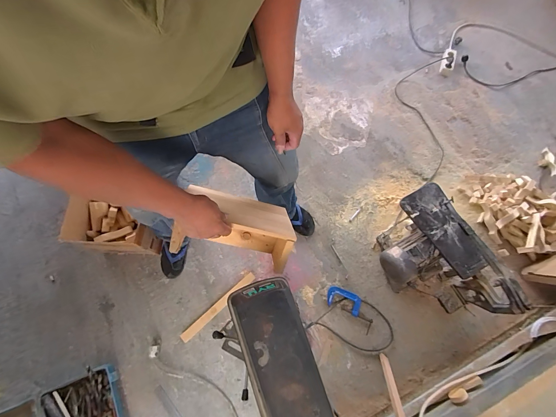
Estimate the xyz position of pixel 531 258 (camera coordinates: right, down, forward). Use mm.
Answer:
(1048, 205, 1124)

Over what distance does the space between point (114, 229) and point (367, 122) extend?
4.221 ft

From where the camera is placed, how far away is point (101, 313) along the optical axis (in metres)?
1.132

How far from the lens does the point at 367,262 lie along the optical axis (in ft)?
3.848

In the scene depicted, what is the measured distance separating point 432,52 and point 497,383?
5.306ft

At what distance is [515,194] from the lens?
119.2 cm

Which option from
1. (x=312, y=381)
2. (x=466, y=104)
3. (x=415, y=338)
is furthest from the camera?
(x=466, y=104)

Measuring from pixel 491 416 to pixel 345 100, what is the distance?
53.76 inches

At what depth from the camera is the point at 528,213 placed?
1125mm

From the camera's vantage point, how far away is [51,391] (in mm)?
993

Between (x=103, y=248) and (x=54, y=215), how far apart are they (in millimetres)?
365

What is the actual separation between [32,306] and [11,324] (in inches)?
3.71

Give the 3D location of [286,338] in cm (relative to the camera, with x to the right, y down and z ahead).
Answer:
(1.7, 26.2, 54.8)

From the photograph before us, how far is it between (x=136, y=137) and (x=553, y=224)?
1.538 meters

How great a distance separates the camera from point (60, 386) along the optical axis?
1.021 meters

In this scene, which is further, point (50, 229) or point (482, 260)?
point (50, 229)

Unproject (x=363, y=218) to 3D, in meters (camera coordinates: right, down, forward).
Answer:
(0.392, 0.046, 1.246)

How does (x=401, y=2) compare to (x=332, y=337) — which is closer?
(x=332, y=337)

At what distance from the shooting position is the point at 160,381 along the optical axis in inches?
40.59

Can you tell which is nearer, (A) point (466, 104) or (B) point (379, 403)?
(B) point (379, 403)

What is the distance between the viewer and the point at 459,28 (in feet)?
5.266

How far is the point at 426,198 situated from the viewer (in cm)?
107.4

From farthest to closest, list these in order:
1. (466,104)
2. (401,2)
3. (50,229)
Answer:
(401,2) → (466,104) → (50,229)
